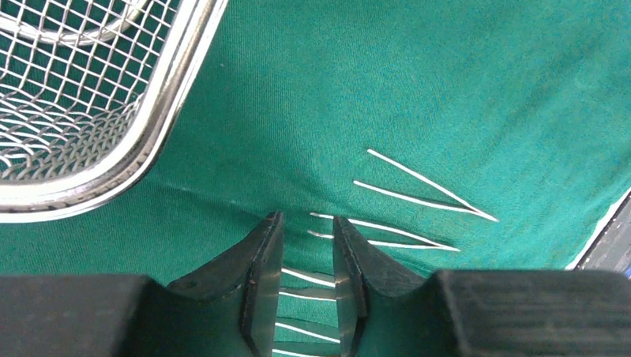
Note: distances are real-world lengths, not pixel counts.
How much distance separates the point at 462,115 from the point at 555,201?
0.102 metres

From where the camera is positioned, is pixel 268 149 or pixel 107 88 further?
pixel 268 149

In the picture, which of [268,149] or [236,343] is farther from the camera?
[268,149]

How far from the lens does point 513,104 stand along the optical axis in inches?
6.88

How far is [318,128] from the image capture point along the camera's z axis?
144 mm

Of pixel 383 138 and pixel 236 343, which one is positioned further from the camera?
pixel 383 138

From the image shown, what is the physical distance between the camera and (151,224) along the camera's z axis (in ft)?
0.447

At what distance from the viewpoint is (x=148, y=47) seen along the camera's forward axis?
0.113 m

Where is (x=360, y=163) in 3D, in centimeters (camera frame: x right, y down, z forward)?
(2.1, -0.7, 15.8)

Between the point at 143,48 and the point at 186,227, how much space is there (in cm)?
7.0

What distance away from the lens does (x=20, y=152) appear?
0.240 ft

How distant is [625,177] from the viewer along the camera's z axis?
0.226m

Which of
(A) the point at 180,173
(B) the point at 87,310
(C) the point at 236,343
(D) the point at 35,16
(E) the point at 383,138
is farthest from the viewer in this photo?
(E) the point at 383,138

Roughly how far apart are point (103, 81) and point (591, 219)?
0.961ft

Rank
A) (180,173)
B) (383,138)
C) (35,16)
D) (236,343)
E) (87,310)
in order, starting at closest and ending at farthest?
(87,310), (236,343), (35,16), (180,173), (383,138)

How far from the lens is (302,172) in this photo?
0.490 ft

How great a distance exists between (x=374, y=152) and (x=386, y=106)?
22 mm

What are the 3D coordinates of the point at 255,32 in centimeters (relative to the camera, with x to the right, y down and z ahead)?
(-2.2, -5.3, 12.3)

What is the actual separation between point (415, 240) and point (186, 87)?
156 millimetres

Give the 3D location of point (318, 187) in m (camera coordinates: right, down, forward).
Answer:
(0.001, 0.004, 0.155)

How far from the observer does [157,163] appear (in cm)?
12.8

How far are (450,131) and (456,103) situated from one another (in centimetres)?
1.4

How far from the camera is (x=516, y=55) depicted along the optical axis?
16.4 cm
